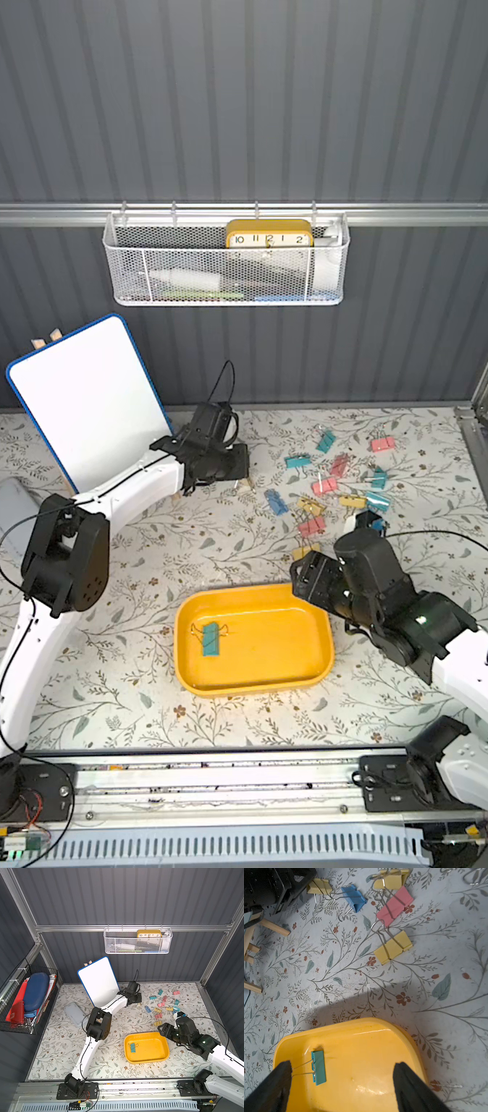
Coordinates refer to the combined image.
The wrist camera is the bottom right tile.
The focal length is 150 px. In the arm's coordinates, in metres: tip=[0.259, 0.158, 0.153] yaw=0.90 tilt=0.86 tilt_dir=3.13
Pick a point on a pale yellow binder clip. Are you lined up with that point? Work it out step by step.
Pale yellow binder clip: pixel (319, 886)
Where the gripper would land if lowered straight down: (404, 1039)
Offset right in the picture ≈ -0.142 m
Offset up in the picture ≈ 0.273 m
Picture right, in the arm's axes = (cos(yaw), sin(yaw)) = (cos(0.90), sin(0.90)) = (0.622, 0.783)
Picture up, in the arm's axes = (-sin(yaw), cos(yaw)) = (-0.783, 0.622)
Move = offset right * picture right + offset up * picture up = -0.142 * (0.622, 0.783) + 0.273 * (-0.783, 0.622) = (-0.302, 0.059) m
Goal = tip + move = (0.259, 0.158) + (-0.302, 0.059) = (-0.043, 0.217) m
Length of the move = sqrt((-0.302)^2 + 0.059^2) = 0.308 m
Lined up (within 0.02 m)? 0.308 >= 0.02, so no
